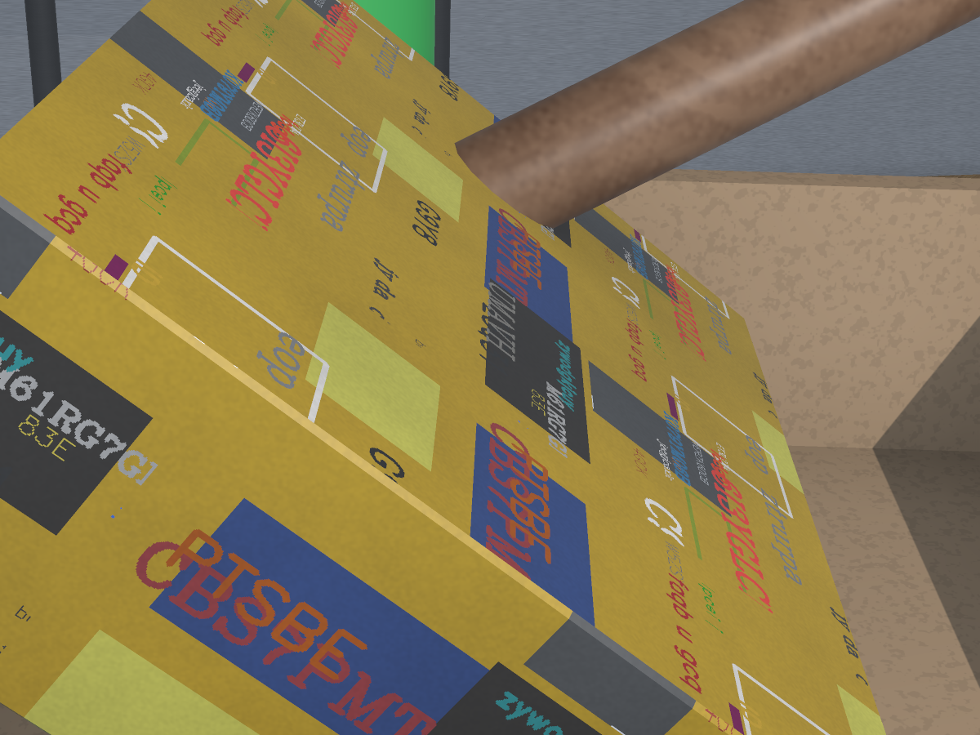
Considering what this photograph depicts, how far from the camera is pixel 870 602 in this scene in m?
0.354

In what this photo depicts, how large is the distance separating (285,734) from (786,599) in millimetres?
88

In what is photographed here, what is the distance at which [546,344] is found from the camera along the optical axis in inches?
10.45

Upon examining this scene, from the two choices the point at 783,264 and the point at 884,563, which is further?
the point at 783,264

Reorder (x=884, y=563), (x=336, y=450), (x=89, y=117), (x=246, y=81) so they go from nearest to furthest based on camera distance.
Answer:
(x=336, y=450)
(x=89, y=117)
(x=246, y=81)
(x=884, y=563)

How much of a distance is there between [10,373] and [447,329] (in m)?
0.075

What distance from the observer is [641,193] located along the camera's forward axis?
0.396 m

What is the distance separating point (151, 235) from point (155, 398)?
0.022m

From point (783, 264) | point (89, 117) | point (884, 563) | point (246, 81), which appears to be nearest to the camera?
point (89, 117)

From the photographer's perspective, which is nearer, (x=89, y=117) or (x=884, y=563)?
(x=89, y=117)

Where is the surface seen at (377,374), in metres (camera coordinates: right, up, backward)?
(-0.015, -0.001, -0.208)

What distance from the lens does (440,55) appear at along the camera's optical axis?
5.216ft

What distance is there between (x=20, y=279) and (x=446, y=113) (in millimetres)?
171

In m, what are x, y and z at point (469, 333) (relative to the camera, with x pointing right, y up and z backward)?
(-0.003, 0.005, -0.243)

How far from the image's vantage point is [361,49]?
32.8cm

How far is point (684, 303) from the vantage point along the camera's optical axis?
1.166ft

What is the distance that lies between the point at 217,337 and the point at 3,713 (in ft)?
0.513

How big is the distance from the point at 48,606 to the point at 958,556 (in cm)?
24.3

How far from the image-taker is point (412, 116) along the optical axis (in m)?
0.316

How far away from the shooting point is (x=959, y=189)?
39.5 cm

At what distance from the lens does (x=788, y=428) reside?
0.422 metres

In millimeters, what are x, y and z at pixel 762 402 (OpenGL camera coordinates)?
(57, -7, -336)

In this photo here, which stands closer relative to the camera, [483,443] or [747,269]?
[483,443]
